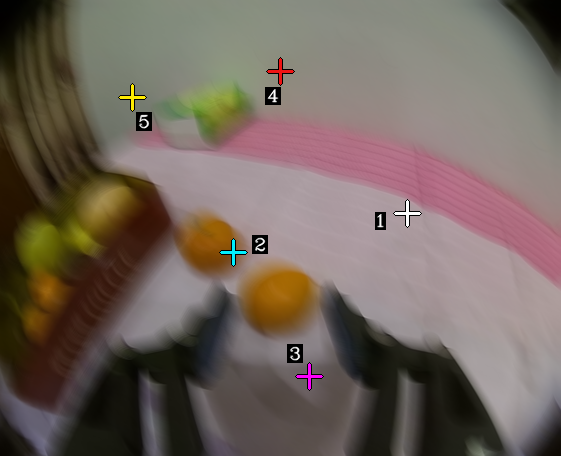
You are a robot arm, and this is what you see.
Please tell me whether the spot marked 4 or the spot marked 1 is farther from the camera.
the spot marked 4
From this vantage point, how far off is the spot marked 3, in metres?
approx. 0.104m
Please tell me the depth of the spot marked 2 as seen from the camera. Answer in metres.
approx. 0.145m
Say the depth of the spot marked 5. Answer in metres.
approx. 0.430m
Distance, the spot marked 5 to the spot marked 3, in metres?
approx. 0.746m
